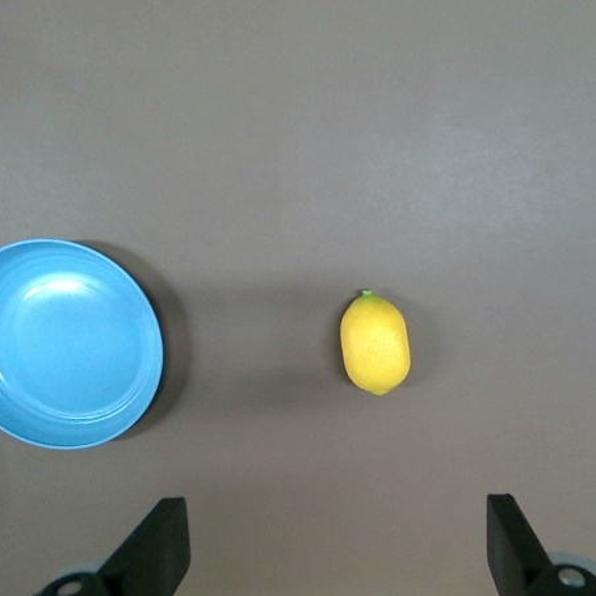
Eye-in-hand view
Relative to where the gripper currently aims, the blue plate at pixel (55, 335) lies 288 millimetres to the left and 5 millimetres up.
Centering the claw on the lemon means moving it 15 millimetres to the right and 20 millimetres up.
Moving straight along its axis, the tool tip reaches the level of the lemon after 270 millimetres.
